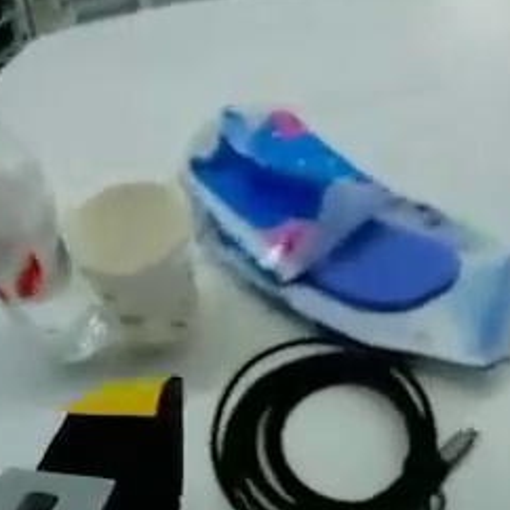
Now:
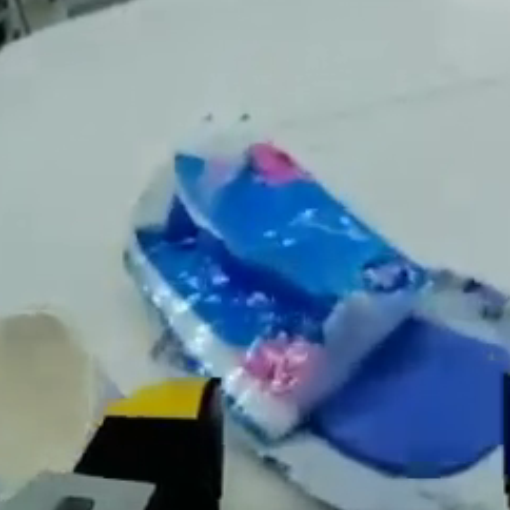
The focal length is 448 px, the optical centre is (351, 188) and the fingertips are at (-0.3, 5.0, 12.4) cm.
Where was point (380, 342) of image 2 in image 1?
[354, 230]
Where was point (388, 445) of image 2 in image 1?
[360, 290]
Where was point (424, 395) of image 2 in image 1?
[386, 262]
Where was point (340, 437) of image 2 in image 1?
[327, 284]
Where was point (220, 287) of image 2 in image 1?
[248, 194]
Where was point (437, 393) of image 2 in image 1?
[395, 261]
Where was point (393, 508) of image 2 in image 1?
[362, 328]
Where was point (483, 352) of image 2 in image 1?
[427, 242]
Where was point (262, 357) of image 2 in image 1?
[275, 234]
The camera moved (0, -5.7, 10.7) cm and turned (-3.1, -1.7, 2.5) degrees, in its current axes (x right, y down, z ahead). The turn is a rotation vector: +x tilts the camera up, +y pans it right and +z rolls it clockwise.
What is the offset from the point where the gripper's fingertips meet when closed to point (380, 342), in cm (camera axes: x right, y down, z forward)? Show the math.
In image 1: (354, 230)
Lens distortion: small
Corrected for the turn = (354, 230) rotated by (3.1, 1.7, -2.5) degrees = (369, 205)
Shift in y = 205 - 342 = -137 px
Pixels from centre = 205 - 188 = 17 px
Depth = (focal length * move down - pixels from centre * move ahead) / shift = (448 * (-5.7) - 17 * 10.7) / (-137) = (-2553.6 - 181.9) / (-137) = -2735.5 / (-137) = 20.0 cm
Right of the camera ~ 1.4 cm
Down from the camera ~ 7.1 cm
Offset = (right, down, depth) - fingertips = (1.4, 7.1, 20.0) - (-0.3, 5.0, 12.4) = (1.7, 2.1, 7.6) cm
Would closing now pinch that exact spot? no
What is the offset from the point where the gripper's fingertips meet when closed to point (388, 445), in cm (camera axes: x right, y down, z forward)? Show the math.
In image 1: (360, 290)
Lens distortion: too large to triangulate
Depth ~ 15.7 cm
Right of the camera ~ 1.5 cm
Down from the camera ~ 10.2 cm
Offset = (right, down, depth) - fingertips = (1.5, 10.2, 15.7) - (-0.3, 5.0, 12.4) = (1.8, 5.2, 3.3) cm
Would closing now pinch that exact spot? no
